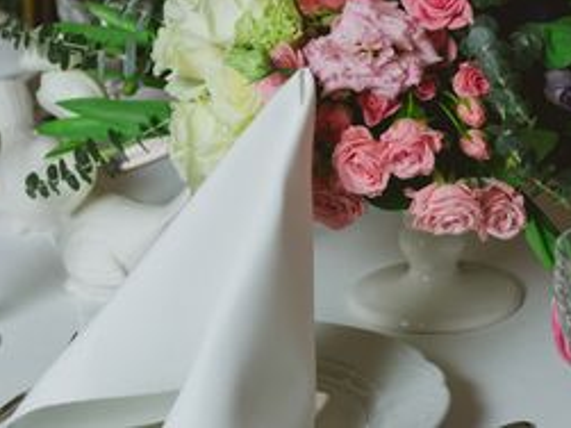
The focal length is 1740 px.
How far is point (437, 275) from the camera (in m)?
1.22
